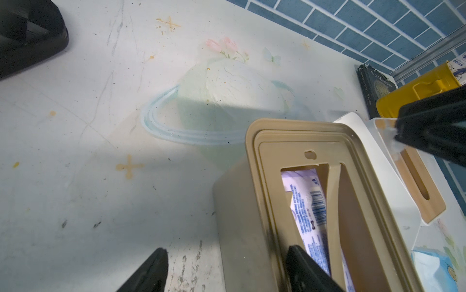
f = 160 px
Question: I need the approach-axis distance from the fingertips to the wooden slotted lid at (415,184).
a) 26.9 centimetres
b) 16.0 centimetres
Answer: b

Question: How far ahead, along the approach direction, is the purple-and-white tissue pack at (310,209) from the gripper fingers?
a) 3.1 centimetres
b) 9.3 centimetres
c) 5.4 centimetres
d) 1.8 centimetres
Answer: a

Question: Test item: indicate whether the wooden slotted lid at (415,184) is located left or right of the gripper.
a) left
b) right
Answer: b

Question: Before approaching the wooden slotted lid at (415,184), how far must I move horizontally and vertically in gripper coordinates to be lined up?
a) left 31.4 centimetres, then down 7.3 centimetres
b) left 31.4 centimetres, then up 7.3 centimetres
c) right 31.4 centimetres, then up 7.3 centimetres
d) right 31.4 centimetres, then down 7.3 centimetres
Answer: d

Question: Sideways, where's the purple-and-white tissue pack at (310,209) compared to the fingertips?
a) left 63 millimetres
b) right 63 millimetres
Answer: b

